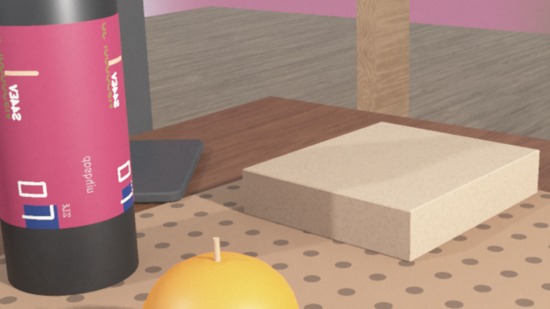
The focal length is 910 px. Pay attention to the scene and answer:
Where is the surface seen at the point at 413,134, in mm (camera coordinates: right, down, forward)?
(104, -15, 684)

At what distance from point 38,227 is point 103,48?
0.339 feet

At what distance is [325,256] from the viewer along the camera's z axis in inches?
21.55

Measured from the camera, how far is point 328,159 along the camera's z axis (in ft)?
2.059

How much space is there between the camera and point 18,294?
0.510 metres

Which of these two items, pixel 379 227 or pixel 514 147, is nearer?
pixel 379 227

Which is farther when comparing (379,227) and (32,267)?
(379,227)

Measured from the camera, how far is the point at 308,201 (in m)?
0.579

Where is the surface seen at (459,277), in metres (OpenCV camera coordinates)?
(0.104, 0.070, 0.510)

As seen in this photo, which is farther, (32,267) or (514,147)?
(514,147)

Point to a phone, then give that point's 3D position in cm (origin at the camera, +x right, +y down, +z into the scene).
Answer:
[163,168], at (-8.6, 1.1, 70.4)

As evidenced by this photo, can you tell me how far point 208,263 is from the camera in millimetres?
381

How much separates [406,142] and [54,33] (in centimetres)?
29.1

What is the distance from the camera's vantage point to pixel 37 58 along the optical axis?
1.539 ft

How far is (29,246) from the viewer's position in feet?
1.644

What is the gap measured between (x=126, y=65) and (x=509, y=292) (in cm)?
69.7

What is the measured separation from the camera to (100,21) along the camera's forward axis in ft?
1.581

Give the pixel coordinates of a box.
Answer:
(391,187)

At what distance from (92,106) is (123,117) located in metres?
0.028
